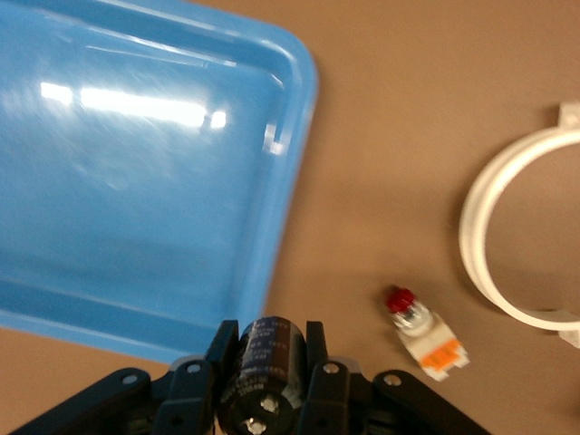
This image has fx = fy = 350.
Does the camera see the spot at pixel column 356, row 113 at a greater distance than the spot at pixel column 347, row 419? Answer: Yes
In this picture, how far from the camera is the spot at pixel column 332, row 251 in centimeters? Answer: 29.5
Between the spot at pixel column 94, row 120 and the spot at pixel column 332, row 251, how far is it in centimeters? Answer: 21.6
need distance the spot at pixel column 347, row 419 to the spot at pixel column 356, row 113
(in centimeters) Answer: 23.2
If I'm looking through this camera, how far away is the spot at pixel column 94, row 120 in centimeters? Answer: 27.1
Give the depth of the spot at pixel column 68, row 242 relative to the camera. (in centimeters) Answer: 29.0
